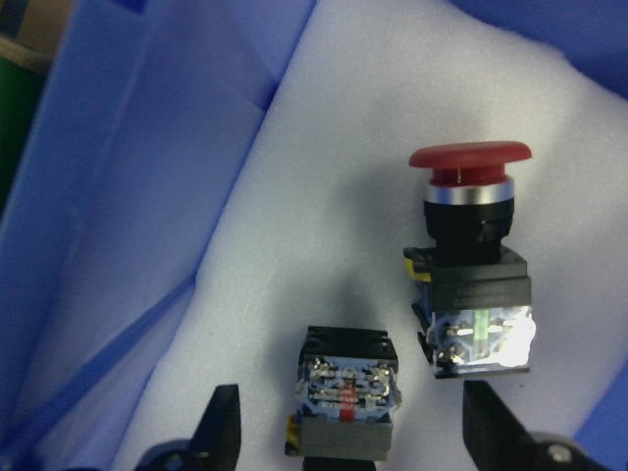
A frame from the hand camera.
(1) How do the spot at pixel [205, 121] and the spot at pixel [449, 417] compare, which is closer to the camera?
Solution: spot at pixel [205, 121]
(2) I'm wondering how far the spot at pixel [205, 121] is from the spot at pixel [331, 195]. Answer in centimetres. Leave out the unit.
Solution: 7.8
(3) What depth would a depth sensor at the camera report for the spot at pixel [229, 337] (centimetres)? Leave out the unit.
Solution: 18.7
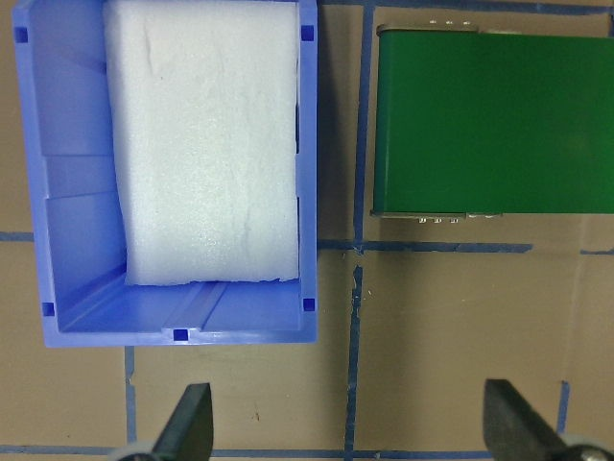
(4) I'm wondering how far the spot at pixel [245, 283] is from the spot at pixel [598, 277]. Answer in centimetres. Leave out the unit.
Solution: 37.5
(5) What depth would a depth sensor at the camera report for the spot at pixel [598, 277] (centimetres)? Leave out the unit.
Solution: 47.6
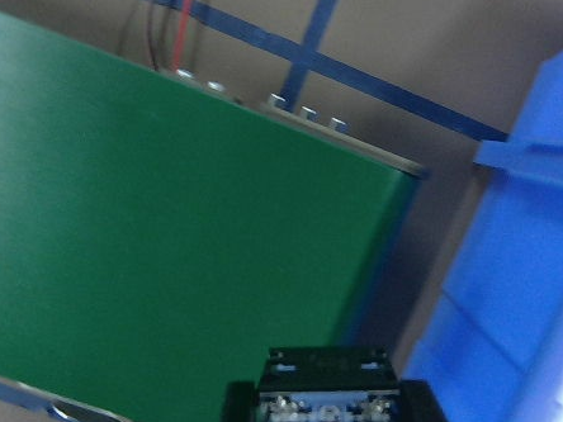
(6) I'm wondering how far the spot at pixel [310, 199] is from the spot at pixel [277, 105]. Answer in centimetres. Leave out the unit.
Solution: 7.9
(7) What depth would a depth sensor at the camera report for the spot at pixel [274, 137] (centimetres)? Leave out the unit.
Solution: 25.0
